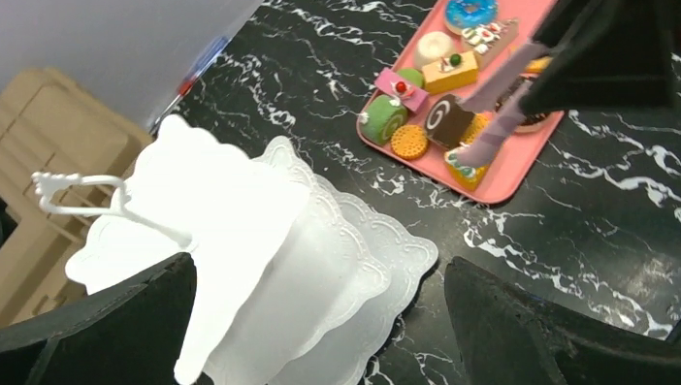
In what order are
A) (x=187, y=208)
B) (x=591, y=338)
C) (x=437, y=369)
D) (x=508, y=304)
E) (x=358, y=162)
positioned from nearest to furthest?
(x=591, y=338), (x=508, y=304), (x=187, y=208), (x=437, y=369), (x=358, y=162)

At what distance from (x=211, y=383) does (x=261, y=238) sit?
0.342m

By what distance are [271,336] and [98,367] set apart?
30.9 cm

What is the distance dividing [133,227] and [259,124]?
1.127ft

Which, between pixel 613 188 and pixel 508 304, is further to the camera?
pixel 613 188

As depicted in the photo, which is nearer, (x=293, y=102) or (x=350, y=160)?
(x=350, y=160)

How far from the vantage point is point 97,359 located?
0.269ft

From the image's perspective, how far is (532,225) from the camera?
48.5 centimetres

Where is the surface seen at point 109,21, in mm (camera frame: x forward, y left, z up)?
(565, 316, 233)

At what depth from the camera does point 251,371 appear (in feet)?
1.201

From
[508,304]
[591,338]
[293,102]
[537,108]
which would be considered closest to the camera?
[591,338]

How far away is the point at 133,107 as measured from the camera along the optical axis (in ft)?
2.150

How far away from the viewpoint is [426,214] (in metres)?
0.519

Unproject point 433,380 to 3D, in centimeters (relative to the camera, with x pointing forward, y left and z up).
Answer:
(45.5, -10.2, -20.7)

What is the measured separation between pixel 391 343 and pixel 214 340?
0.276 m

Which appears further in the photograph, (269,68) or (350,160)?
(269,68)

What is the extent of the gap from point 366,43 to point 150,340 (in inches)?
23.06

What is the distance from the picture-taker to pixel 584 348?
0.070 metres

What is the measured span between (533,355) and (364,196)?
46.2 cm

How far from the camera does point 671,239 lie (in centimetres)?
44.5

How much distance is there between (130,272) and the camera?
0.298 metres

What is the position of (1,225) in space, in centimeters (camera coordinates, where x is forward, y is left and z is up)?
(39.8, 33.7, -3.2)

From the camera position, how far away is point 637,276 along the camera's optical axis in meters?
0.441
